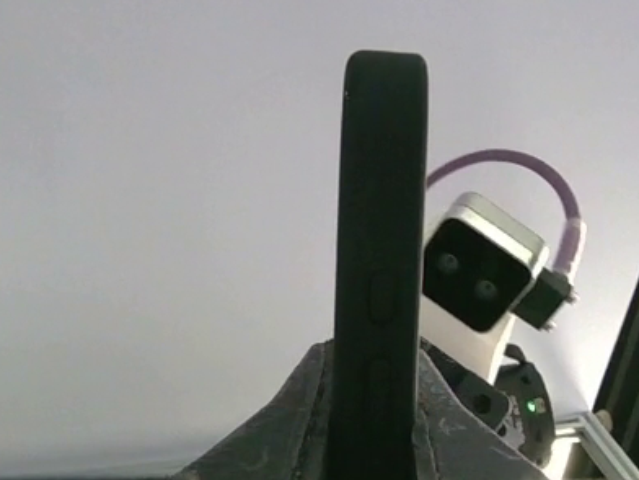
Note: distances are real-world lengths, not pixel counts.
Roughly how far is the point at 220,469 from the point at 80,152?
683 mm

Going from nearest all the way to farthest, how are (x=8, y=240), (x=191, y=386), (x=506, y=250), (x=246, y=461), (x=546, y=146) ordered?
1. (x=246, y=461)
2. (x=506, y=250)
3. (x=8, y=240)
4. (x=546, y=146)
5. (x=191, y=386)

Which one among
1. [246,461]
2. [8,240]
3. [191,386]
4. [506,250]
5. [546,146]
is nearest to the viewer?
[246,461]

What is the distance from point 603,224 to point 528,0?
307mm

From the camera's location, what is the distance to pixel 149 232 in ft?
2.521

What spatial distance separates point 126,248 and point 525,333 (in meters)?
0.523

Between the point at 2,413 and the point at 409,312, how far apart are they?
0.861m

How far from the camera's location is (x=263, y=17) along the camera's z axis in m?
0.687

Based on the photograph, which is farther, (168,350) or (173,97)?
(168,350)

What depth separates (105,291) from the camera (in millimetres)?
791

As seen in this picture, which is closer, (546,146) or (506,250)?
(506,250)

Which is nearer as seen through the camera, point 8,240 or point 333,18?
point 333,18

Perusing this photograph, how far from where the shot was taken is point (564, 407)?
101.2 cm

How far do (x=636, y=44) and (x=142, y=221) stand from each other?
571mm

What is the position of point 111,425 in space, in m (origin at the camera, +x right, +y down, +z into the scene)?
(-0.253, 0.228, 0.875)

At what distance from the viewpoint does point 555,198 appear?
831 millimetres

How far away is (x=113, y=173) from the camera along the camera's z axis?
732 millimetres

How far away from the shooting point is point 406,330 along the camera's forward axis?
9.1 centimetres

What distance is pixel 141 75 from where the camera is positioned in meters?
0.694

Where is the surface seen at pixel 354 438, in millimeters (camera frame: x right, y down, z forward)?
(5, 26, 90)

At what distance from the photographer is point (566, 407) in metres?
1.013

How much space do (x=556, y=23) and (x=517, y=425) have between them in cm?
53.8

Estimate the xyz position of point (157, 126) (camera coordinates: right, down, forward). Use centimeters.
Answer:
(-15.9, -11.2, 71.8)
